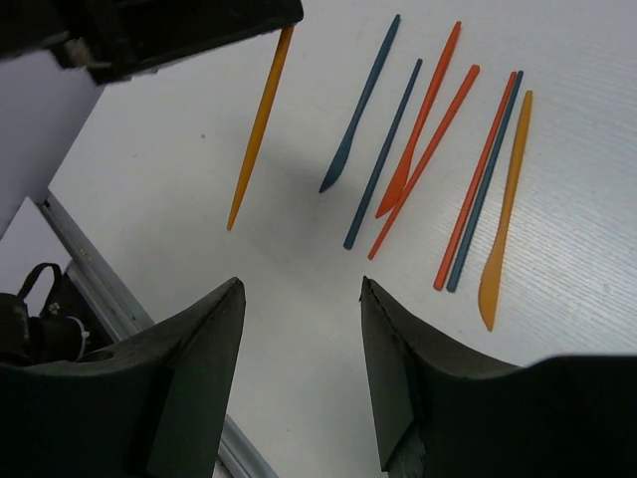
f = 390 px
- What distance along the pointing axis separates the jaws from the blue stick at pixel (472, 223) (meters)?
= 0.12
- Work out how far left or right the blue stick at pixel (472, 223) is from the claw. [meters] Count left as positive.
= -0.13
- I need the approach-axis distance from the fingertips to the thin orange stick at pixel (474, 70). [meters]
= 0.24
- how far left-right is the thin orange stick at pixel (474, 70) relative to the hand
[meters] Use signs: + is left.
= -0.14
